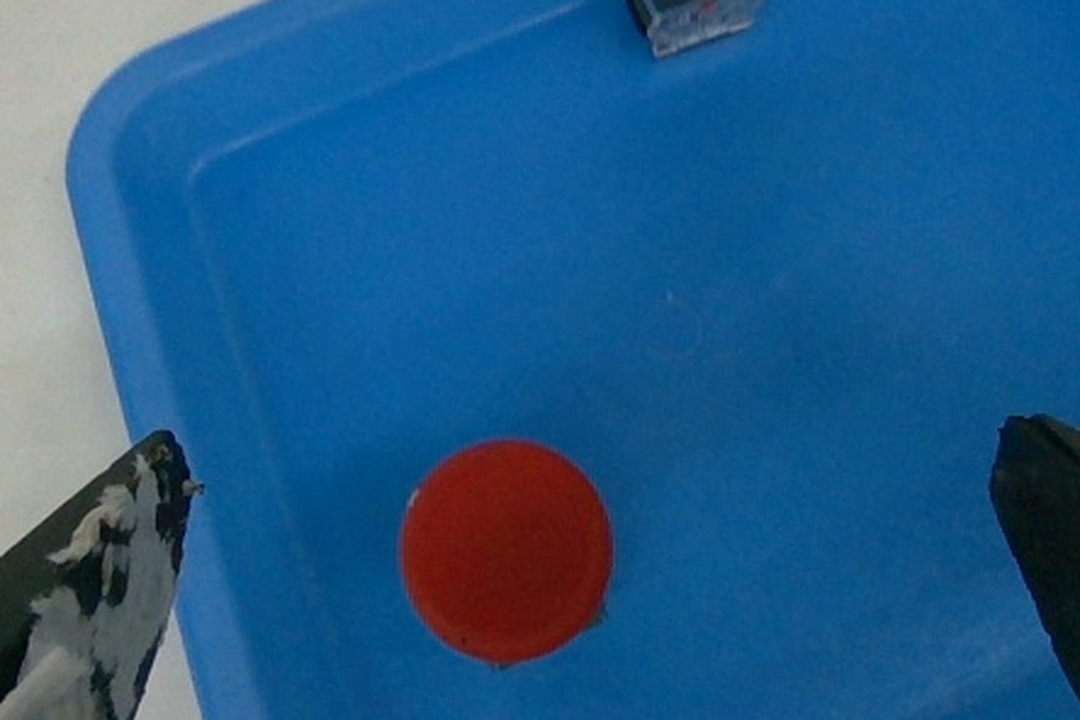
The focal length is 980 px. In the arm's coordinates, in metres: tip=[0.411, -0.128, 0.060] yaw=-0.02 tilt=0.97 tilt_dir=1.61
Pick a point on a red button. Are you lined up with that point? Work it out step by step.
Red button: pixel (507, 550)
Going straight down, the gripper lands at: (611, 557)
Gap right in the picture: about -0.018 m
Gap up in the picture: about 0.002 m
Picture right, in the arm's axes = (cos(yaw), sin(yaw)) = (cos(-0.02), sin(-0.02)) = (1.000, -0.020)
Picture up, in the arm's axes = (-sin(yaw), cos(yaw)) = (0.020, 1.000)
Move = gap right * picture right + gap up * picture up = -0.018 * (1.000, -0.020) + 0.002 * (0.020, 1.000) = (-0.018, 0.002) m
Goal = tip + move = (0.411, -0.128) + (-0.018, 0.002) = (0.393, -0.126) m
Length of the move = sqrt((-0.018)^2 + 0.002^2) = 0.018 m
Lined up (within 0.02 m)? 0.018 < 0.02, so yes
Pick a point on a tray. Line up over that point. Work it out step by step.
Tray: pixel (152, 217)
Going straight down, the gripper lands at: (611, 557)
Gap right in the picture: about -0.120 m
Gap up in the picture: about 0.099 m
Picture right, in the arm's axes = (cos(yaw), sin(yaw)) = (cos(-0.02), sin(-0.02)) = (1.000, -0.020)
Picture up, in the arm's axes = (-sin(yaw), cos(yaw)) = (0.020, 1.000)
Move = gap right * picture right + gap up * picture up = -0.120 * (1.000, -0.020) + 0.099 * (0.020, 1.000) = (-0.118, 0.101) m
Goal = tip + move = (0.411, -0.128) + (-0.118, 0.101) = (0.293, -0.027) m
Length of the move = sqrt((-0.118)^2 + 0.101^2) = 0.155 m
Already lined up (within 0.02 m)? 0.155 >= 0.02, so no
